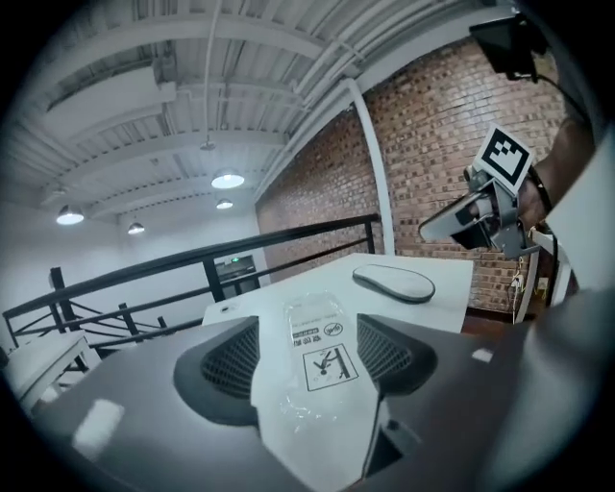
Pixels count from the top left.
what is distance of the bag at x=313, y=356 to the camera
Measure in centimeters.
21.0 cm.
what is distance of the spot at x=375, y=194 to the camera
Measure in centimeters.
143.5 cm.
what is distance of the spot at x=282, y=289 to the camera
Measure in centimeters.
53.4 cm.
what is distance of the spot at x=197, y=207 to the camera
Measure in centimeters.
462.9 cm.
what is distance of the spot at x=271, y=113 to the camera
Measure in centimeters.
193.2 cm.
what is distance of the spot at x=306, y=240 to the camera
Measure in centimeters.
292.1 cm.
